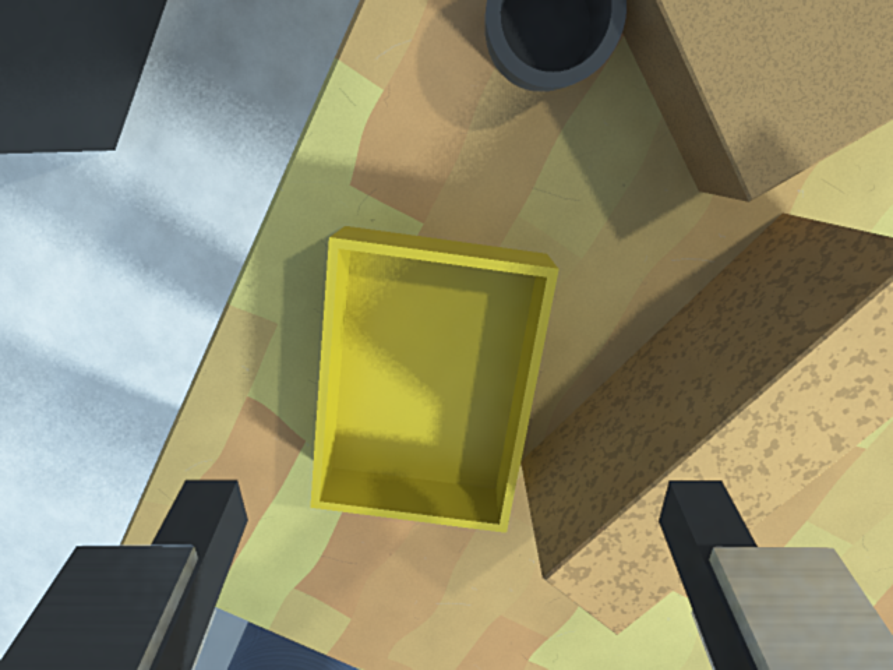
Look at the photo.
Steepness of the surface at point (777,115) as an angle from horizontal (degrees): 0
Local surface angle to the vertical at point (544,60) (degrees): 90
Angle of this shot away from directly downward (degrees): 18
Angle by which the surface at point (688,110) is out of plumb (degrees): 0
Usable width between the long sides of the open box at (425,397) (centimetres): 7
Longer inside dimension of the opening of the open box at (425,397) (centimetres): 9
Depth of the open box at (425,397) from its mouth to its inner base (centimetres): 2
